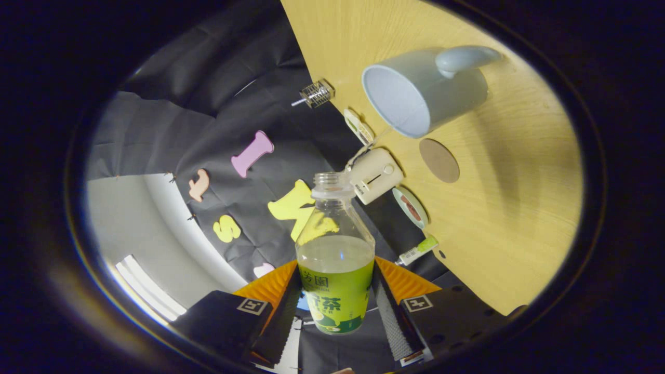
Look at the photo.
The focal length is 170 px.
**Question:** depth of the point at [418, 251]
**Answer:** 57.1 cm or so.

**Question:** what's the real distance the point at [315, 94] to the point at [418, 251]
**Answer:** roughly 76.7 cm

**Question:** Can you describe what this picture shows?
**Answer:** A wide, round-edged view shows a gripper with orange and black jaws at a bottle of green drink, with a wooden table, a mug, small items and coloured letters on a dark cloth around it.

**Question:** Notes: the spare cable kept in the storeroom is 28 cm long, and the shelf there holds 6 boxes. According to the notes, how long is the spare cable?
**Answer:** The spare cable is 28 cm long.

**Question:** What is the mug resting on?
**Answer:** The mug is on the light wooden table.

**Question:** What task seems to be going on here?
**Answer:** Gripping or moving a drink bottle

